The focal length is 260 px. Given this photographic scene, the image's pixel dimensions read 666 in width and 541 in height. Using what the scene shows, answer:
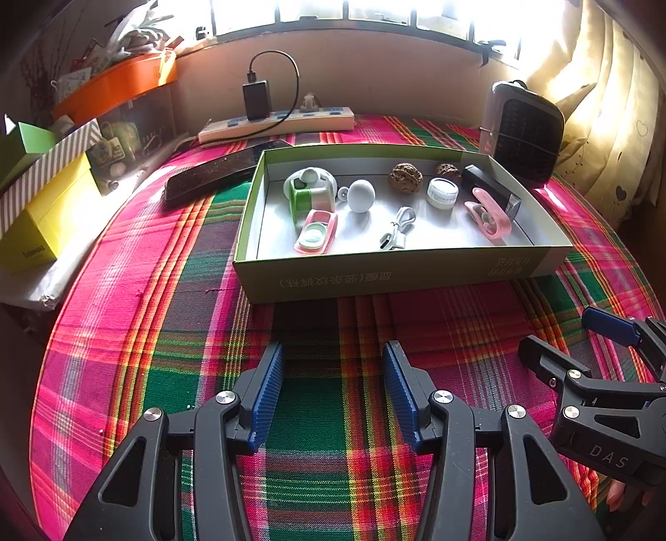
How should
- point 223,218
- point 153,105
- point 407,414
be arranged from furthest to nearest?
point 153,105 > point 223,218 > point 407,414

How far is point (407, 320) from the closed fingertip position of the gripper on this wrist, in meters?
0.045

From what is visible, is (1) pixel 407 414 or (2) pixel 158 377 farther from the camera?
(2) pixel 158 377

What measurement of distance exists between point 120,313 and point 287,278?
0.135 metres

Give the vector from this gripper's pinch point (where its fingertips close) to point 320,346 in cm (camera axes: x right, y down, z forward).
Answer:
(-0.6, -0.2, -0.1)

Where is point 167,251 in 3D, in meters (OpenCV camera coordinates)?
(-0.137, -0.026, 0.180)

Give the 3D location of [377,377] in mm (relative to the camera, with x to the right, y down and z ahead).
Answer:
(22, 46, 118)

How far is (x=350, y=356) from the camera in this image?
0.411ft

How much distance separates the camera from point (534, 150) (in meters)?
0.208

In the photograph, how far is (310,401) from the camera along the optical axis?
111 mm

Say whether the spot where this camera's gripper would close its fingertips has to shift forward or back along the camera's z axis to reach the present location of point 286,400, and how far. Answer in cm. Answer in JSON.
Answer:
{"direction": "back", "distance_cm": 2.0}

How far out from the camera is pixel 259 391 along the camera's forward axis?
0.267 feet

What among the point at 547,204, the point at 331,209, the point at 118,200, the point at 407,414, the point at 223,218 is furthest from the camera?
the point at 118,200

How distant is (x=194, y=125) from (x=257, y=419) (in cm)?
62.8

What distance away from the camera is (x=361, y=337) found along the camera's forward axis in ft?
0.432

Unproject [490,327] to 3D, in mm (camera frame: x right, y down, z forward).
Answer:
(95, 27, 133)

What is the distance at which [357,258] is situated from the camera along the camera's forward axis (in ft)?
0.396

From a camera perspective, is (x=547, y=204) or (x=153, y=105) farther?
(x=153, y=105)

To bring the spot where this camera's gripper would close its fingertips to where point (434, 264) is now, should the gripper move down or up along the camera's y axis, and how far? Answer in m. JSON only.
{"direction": "up", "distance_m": 0.044}

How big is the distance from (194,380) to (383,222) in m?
0.168

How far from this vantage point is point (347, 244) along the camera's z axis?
0.174 m

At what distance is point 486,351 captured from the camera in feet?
0.405

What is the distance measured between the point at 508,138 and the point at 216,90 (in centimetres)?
55.1

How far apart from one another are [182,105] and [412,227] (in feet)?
1.884

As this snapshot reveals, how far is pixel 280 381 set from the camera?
0.110 meters

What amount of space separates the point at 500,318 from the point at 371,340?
0.281 ft

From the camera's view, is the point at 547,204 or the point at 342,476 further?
the point at 547,204
